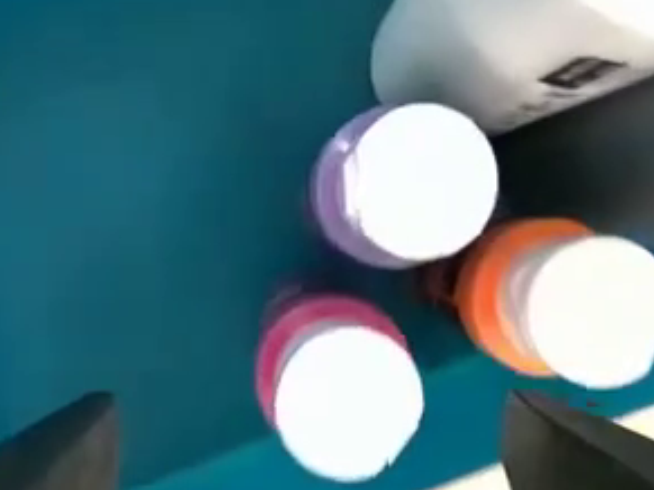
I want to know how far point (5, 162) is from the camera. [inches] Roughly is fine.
about 9 inches
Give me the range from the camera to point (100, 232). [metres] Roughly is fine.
about 0.22 metres
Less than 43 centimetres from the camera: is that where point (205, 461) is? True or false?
true
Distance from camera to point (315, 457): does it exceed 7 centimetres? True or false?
true
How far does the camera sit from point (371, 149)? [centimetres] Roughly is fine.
about 13 centimetres
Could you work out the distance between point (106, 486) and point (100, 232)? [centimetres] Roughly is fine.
about 14 centimetres
